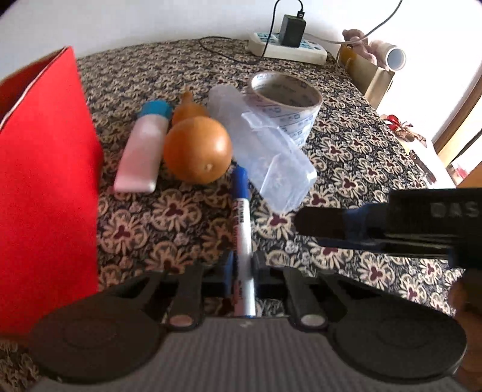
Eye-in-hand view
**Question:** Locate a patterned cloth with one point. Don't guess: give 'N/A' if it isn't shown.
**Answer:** column 346, row 157

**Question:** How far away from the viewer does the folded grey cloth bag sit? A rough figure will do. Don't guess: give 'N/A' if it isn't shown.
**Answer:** N/A

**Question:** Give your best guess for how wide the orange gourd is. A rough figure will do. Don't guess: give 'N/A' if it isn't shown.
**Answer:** 56 mm

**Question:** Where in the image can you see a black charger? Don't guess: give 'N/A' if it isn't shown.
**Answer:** column 289, row 42

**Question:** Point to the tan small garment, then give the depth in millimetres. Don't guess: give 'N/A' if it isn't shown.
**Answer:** N/A

